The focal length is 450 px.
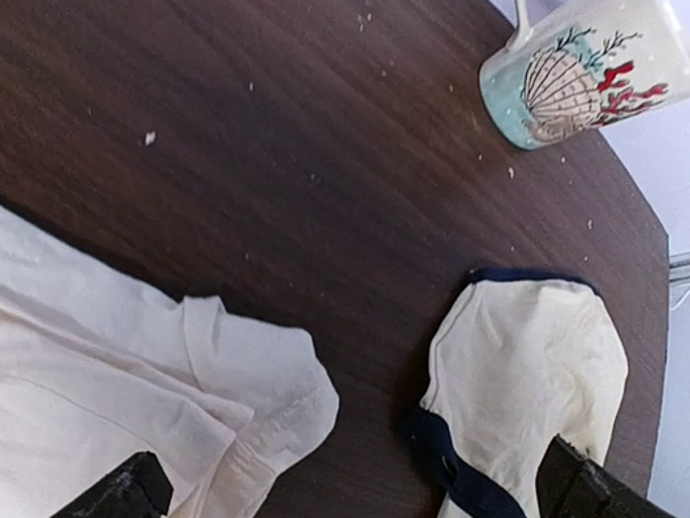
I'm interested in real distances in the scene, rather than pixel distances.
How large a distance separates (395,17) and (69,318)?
0.800ft

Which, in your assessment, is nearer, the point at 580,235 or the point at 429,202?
the point at 429,202

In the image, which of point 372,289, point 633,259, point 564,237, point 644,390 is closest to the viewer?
point 372,289

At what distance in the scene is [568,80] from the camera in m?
0.228

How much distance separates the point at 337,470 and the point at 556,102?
0.779 ft

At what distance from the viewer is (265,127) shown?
18.8cm

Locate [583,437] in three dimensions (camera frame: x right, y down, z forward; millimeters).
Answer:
(150, 114, 242)

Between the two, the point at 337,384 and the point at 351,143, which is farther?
the point at 351,143

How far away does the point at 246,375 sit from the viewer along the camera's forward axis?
14.8 cm

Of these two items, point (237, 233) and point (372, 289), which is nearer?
point (237, 233)

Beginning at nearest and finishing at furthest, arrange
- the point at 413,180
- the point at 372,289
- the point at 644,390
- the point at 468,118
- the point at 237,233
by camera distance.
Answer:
the point at 237,233 < the point at 372,289 < the point at 413,180 < the point at 468,118 < the point at 644,390

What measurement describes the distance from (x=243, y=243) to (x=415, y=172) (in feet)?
0.344

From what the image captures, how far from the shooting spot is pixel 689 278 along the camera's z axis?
477 mm

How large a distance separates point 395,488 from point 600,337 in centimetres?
17.4

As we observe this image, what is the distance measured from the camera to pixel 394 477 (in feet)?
0.623

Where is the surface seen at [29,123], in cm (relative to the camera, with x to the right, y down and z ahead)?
(-11.7, -4.9, 13.3)

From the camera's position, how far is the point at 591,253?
329mm

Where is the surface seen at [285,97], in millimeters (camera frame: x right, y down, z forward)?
(-28, -74, 196)

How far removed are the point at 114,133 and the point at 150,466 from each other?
0.121m

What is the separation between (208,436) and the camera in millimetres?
134

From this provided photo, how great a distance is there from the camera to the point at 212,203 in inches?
6.65

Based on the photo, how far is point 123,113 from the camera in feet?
0.505

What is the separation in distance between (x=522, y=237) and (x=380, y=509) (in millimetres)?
186
